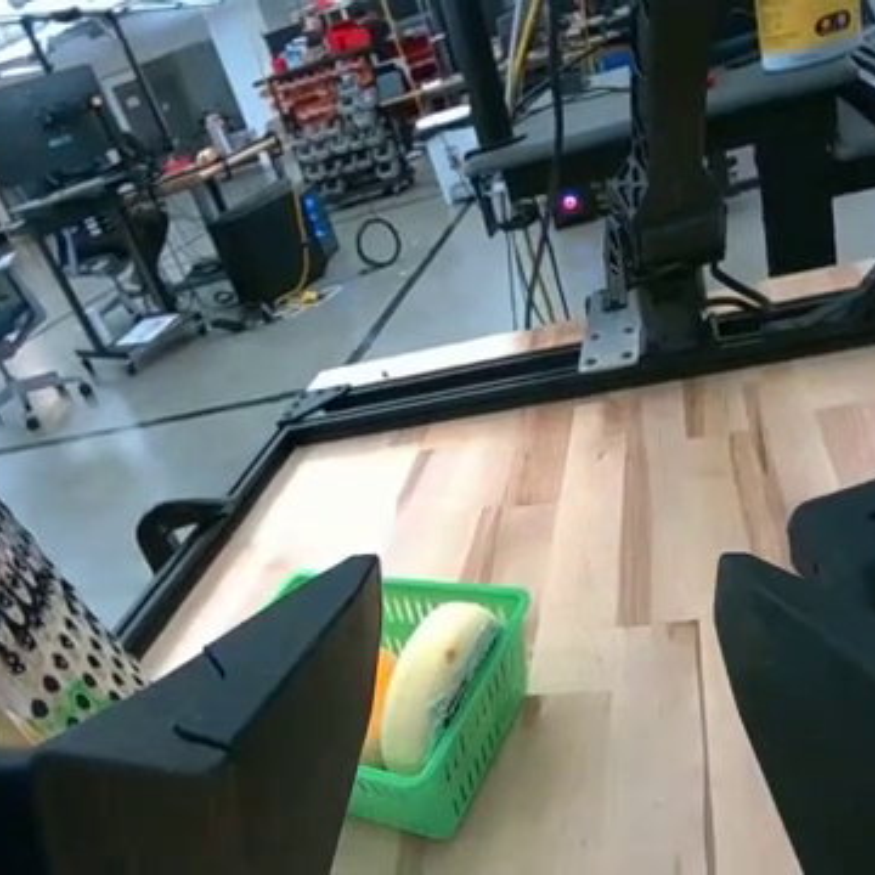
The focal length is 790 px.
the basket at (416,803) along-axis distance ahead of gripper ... 15.2cm.
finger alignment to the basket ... 3.7cm to the left; 18.9cm down.
